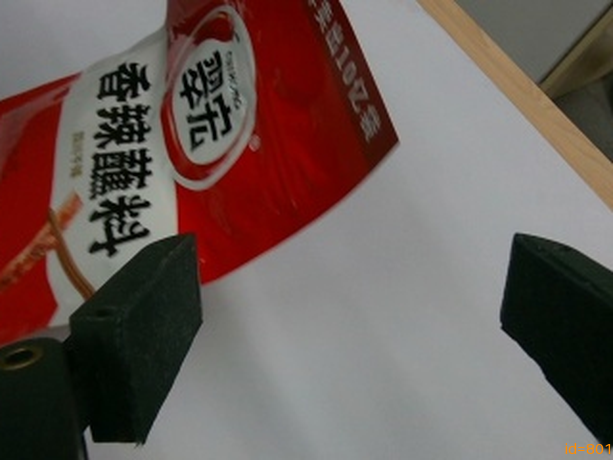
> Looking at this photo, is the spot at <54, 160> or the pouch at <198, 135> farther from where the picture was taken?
The spot at <54, 160>
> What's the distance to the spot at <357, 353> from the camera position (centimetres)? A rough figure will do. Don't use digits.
Twenty-three centimetres
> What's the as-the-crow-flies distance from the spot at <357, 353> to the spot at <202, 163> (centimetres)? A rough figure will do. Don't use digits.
Fourteen centimetres
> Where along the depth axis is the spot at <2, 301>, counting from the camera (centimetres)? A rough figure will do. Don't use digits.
Seventeen centimetres
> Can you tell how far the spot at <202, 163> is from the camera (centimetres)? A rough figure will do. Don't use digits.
Sixteen centimetres
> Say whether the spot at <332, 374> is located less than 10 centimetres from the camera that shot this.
No
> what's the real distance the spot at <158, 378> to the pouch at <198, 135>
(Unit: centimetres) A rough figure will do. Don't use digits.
Eleven centimetres
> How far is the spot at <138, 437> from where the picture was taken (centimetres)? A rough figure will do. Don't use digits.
Seven centimetres
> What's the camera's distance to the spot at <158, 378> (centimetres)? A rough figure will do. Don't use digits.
Eight centimetres
